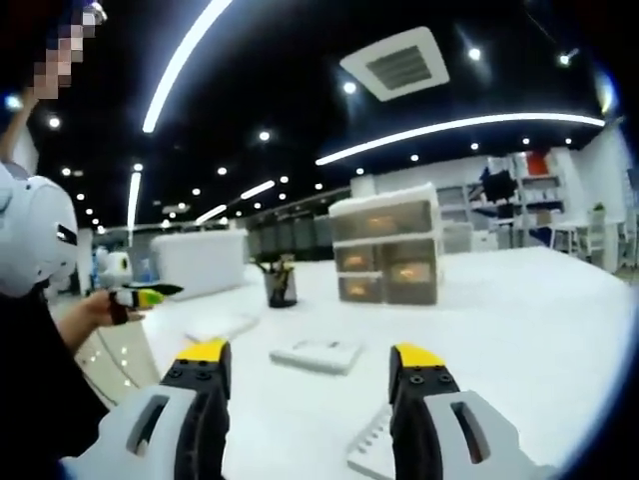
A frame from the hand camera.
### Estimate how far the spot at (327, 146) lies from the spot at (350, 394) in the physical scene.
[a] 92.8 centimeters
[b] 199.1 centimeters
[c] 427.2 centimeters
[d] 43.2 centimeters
[c]

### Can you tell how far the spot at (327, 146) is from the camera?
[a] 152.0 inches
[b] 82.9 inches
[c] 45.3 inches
[a]

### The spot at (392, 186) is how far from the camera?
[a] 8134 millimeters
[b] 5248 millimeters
[b]

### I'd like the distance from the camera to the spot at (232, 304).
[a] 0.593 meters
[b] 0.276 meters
[a]

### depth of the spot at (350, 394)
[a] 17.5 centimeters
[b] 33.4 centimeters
[a]

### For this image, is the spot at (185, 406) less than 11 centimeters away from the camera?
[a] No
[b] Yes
[b]

